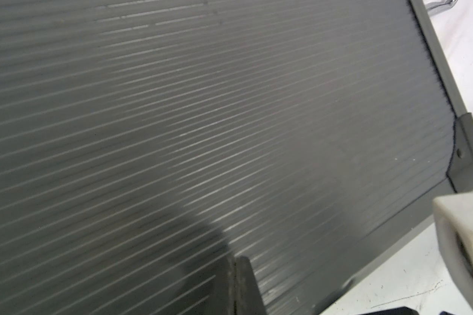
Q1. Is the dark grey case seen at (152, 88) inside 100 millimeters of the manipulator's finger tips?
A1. Yes.

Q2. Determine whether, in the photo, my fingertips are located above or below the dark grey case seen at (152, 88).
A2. Below.

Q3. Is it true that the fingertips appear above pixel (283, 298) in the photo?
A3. Yes.

